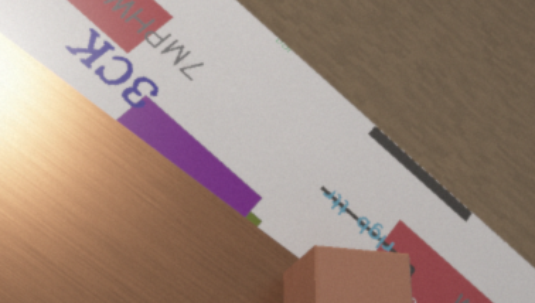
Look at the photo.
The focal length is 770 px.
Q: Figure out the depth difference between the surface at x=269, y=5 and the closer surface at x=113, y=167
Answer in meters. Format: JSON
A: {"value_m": 1.18}
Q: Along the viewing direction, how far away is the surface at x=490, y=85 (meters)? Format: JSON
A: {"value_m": 1.65}
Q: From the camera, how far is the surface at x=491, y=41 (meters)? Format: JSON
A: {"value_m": 1.70}
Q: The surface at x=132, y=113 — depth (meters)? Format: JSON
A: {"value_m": 0.39}
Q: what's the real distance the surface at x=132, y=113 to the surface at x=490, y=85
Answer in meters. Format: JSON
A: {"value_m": 1.38}
